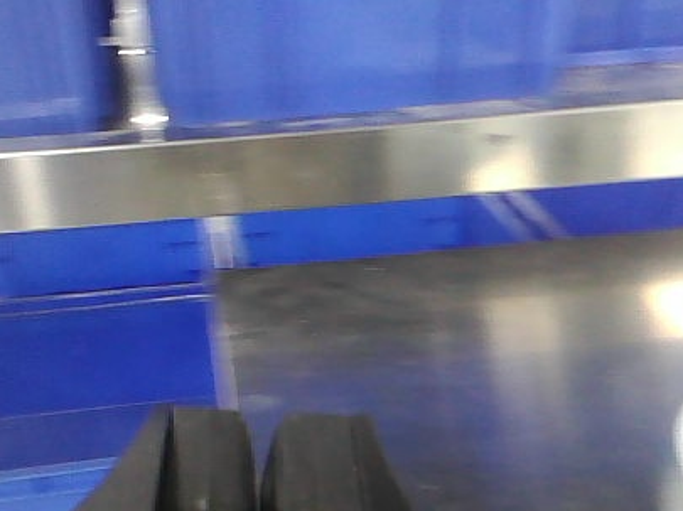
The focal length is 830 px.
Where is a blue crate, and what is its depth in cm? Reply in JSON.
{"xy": [299, 17], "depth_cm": 61.5}
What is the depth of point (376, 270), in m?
0.617
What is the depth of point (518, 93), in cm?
65.8
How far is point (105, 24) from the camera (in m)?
0.640
